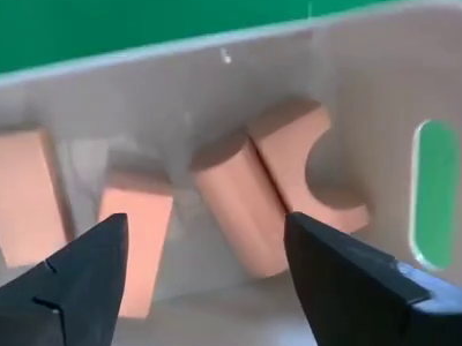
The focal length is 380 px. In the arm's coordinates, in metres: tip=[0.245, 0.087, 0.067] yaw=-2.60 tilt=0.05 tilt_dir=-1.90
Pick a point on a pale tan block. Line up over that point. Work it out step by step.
Pale tan block: pixel (232, 181)
Where the gripper would land: (200, 168)
Gap right in the image: about 0.014 m
Gap up in the image: about -0.005 m
Image right, in the arm's axes = (cos(yaw), sin(yaw)) = (cos(-2.60), sin(-2.60)) = (-0.857, -0.516)
Image up, in the arm's axes = (-sin(yaw), cos(yaw)) = (0.516, -0.857)
Move = gap right * image right + gap up * image up = 0.014 * (-0.857, -0.516) + (-0.005) * (0.516, -0.857) = (-0.015, -0.003) m
Goal = tip + move = (0.245, 0.087) + (-0.015, -0.003) = (0.230, 0.084) m
Length of the move = sqrt((-0.015)^2 + (-0.003)^2) = 0.015 m
Lined up before moving (within 0.02 m)? 0.015 < 0.02, so yes
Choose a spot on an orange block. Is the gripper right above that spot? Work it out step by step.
Orange block: pixel (12, 158)
Where the gripper would land: (200, 168)
Gap right in the image: about -0.081 m
Gap up in the image: about 0.005 m
Image right, in the arm's axes = (cos(yaw), sin(yaw)) = (cos(-2.60), sin(-2.60)) = (-0.857, -0.516)
Image up, in the arm's axes = (-sin(yaw), cos(yaw)) = (0.516, -0.857)
Move = gap right * image right + gap up * image up = -0.081 * (-0.857, -0.516) + 0.005 * (0.516, -0.857) = (0.072, 0.038) m
Goal = tip + move = (0.245, 0.087) + (0.072, 0.038) = (0.317, 0.125) m
Length of the move = sqrt(0.072^2 + 0.038^2) = 0.081 m
Lined up (within 0.02 m)? 0.081 >= 0.02, so no
